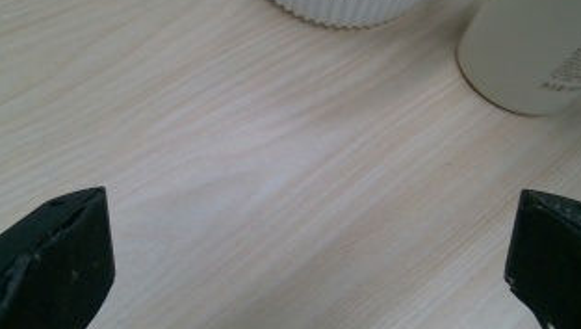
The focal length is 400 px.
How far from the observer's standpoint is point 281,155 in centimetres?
22.2

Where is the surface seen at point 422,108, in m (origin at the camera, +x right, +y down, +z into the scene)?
(0.080, -0.034, 0.252)

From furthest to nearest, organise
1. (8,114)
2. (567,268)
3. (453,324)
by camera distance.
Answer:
(8,114) → (453,324) → (567,268)

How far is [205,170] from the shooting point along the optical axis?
0.695 feet

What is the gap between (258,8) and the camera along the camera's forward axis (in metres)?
0.278

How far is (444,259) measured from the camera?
204 mm

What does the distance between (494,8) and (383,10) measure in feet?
0.209

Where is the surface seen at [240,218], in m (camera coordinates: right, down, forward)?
(-0.025, 0.027, 0.201)

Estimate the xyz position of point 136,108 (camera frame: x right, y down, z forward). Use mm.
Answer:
(-87, -31, 225)

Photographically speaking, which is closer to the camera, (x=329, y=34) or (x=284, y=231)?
(x=284, y=231)

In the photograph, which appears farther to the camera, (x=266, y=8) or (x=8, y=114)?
(x=266, y=8)

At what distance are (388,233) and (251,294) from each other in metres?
0.076

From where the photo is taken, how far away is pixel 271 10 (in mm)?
278

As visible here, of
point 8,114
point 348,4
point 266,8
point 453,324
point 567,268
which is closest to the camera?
point 567,268

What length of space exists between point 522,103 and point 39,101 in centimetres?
28.2

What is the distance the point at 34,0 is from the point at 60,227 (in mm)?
251

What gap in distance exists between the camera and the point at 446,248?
0.681 feet

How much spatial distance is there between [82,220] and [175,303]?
0.114 metres

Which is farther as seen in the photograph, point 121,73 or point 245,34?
point 245,34

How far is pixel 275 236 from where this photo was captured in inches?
7.82

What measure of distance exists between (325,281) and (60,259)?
0.139 metres

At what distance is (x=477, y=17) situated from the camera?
25.5 centimetres

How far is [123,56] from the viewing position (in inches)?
9.55
